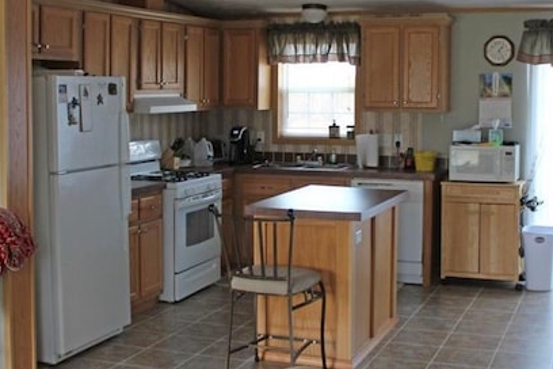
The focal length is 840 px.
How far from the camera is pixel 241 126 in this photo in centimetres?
792

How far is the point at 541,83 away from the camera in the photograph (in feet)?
22.7

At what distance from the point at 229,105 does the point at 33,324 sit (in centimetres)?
379

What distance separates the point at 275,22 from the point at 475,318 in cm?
336

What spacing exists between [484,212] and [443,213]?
1.06 feet

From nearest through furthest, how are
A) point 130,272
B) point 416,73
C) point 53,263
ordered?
point 53,263
point 130,272
point 416,73

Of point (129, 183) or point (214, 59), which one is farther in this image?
point (214, 59)

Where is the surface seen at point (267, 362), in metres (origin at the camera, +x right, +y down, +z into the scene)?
(-0.05, 1.02, 4.85)

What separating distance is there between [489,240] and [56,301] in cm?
349

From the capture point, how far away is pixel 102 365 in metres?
4.81

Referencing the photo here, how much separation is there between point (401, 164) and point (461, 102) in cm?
74

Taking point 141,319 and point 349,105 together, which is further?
point 349,105

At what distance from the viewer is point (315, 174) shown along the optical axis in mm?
7079

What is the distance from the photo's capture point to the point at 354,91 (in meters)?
7.59

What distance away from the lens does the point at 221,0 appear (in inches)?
281

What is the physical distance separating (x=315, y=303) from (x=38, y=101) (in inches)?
74.5

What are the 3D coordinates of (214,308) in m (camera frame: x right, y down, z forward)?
(-0.44, 0.88, 6.04)

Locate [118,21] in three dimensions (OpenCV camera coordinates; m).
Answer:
(-1.13, -1.17, 6.05)

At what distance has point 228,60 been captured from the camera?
7609 millimetres

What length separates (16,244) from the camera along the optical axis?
389 cm

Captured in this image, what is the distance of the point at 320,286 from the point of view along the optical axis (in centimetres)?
465

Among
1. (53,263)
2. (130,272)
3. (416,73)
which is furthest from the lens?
(416,73)

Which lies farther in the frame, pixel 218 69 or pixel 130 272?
pixel 218 69
